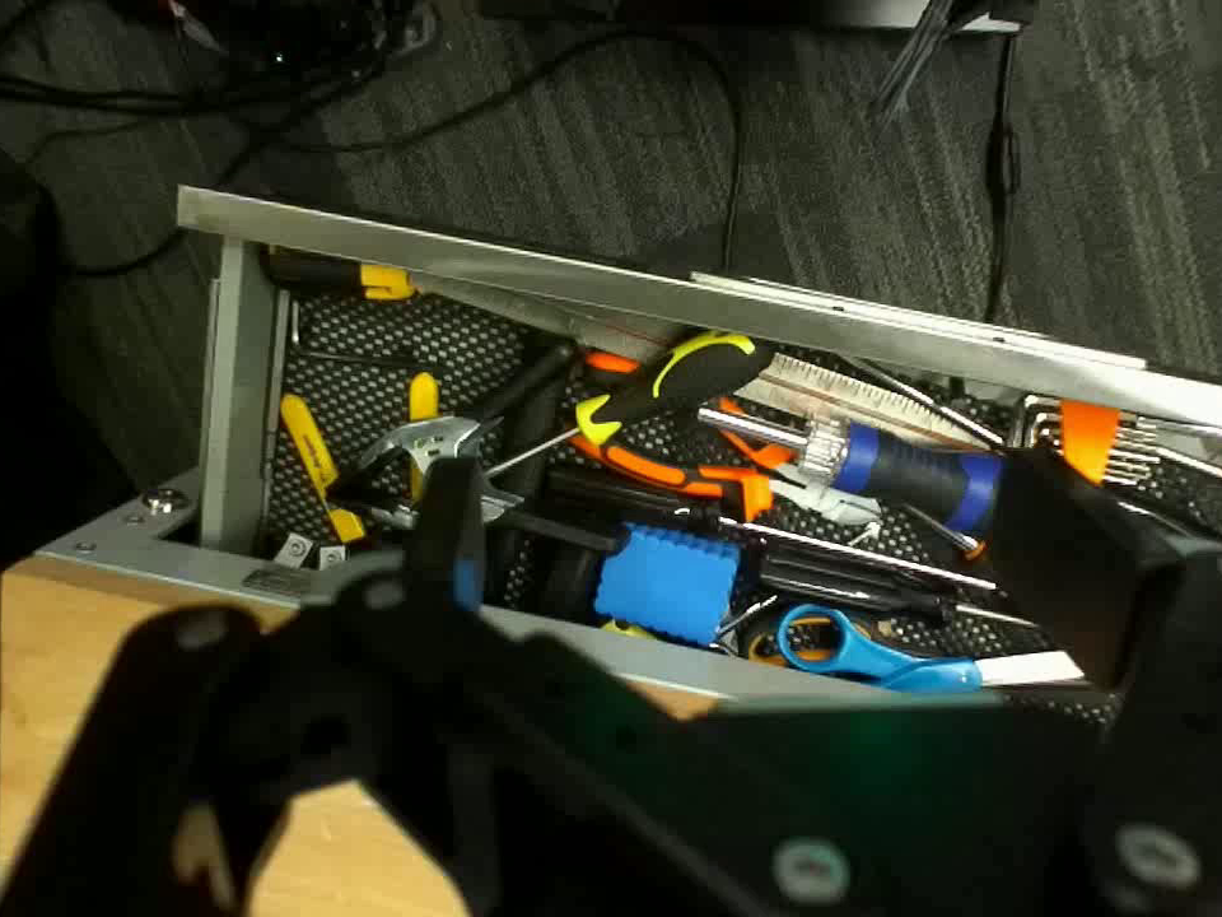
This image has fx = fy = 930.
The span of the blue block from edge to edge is 7 cm.
